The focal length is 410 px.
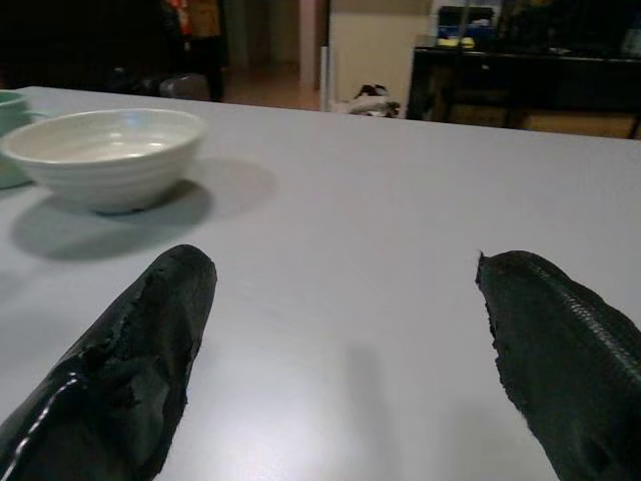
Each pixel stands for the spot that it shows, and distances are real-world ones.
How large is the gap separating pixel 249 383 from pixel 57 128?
32.0cm

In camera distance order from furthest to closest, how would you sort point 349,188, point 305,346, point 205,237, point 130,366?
point 349,188 > point 205,237 > point 305,346 > point 130,366

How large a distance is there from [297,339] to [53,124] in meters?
0.317

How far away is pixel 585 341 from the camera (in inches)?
2.57

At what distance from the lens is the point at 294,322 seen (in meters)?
0.224

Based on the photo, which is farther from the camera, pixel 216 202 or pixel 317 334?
pixel 216 202

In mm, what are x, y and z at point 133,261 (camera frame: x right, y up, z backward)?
(-127, -17, -275)

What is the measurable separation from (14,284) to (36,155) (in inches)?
5.35

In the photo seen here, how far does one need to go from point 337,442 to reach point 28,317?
18.4 cm

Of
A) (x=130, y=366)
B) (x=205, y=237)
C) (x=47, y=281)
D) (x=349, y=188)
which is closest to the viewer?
(x=130, y=366)

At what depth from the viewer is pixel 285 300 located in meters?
0.240

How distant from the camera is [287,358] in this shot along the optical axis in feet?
0.662

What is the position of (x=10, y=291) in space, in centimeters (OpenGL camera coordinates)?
(-18.8, -3.3, -24.5)

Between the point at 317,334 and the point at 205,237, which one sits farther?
the point at 205,237

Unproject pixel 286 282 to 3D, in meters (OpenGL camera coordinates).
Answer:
(-0.021, -0.029, -0.255)

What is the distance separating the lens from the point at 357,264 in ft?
0.894

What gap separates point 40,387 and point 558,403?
8.3cm

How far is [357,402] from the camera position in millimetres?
181

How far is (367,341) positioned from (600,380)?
155 mm

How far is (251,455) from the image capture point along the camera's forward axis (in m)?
0.160

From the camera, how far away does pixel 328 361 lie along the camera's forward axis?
200 millimetres

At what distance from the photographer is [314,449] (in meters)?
0.162

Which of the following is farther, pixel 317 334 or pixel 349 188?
pixel 349 188
